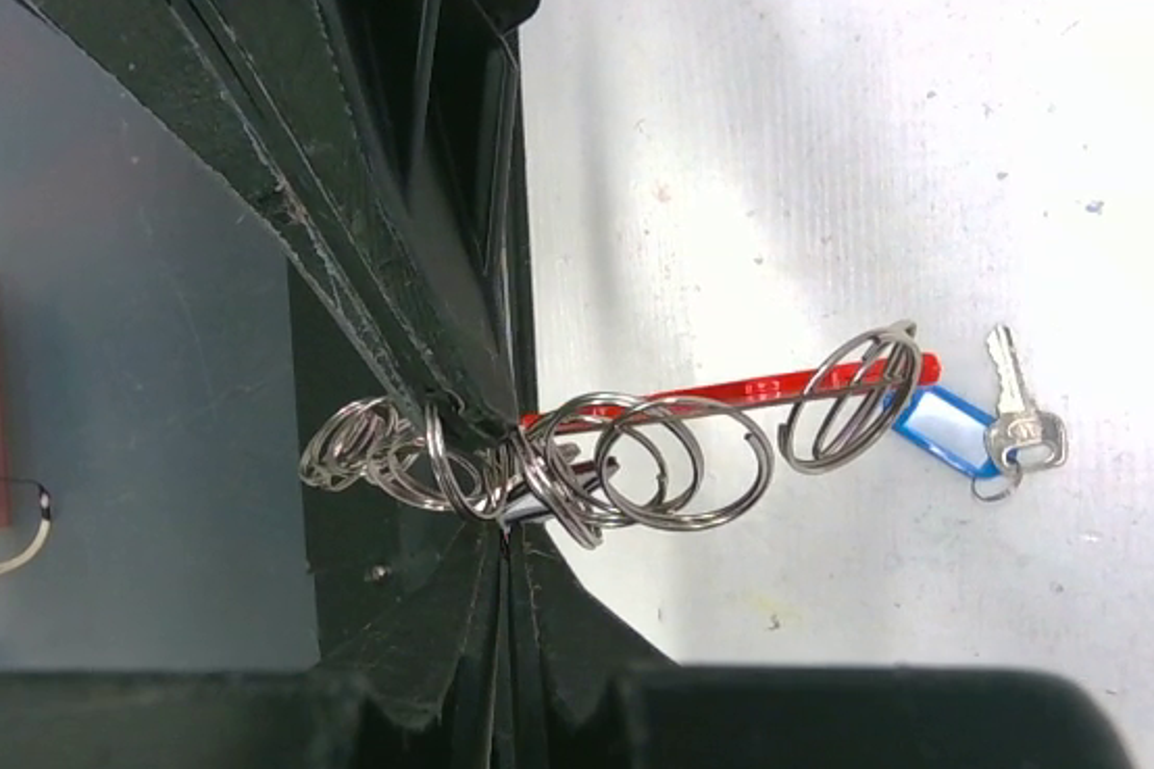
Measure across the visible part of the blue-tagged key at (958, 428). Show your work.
Physical span ≈ 2.2 cm
Endpoints: (942, 459), (971, 406)
Apparent span = √((971 − 942)² + (459 − 406)²) = 60 px
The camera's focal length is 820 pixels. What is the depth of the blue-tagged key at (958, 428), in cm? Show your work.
Depth = focal length × physical span / apparent span = 820 × 2.2 / 60 = 30.1 cm
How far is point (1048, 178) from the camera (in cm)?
28.1
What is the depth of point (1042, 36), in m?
0.279
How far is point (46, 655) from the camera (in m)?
0.619
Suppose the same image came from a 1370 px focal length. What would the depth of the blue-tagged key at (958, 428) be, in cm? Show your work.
Depth = focal length × physical span / apparent span = 1370 × 2.2 / 60 = 50.2 cm
